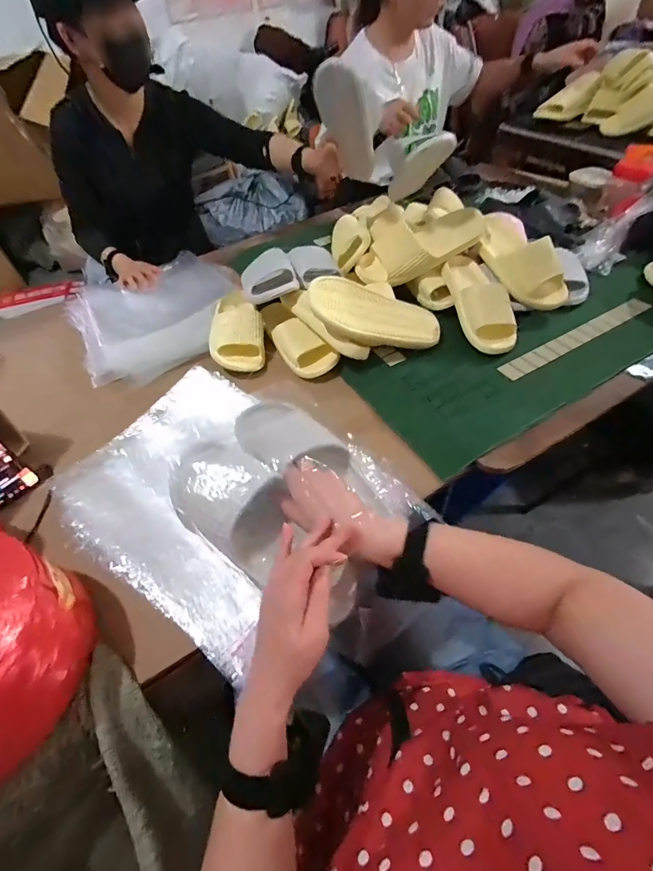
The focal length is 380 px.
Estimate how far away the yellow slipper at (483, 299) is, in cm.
78.4
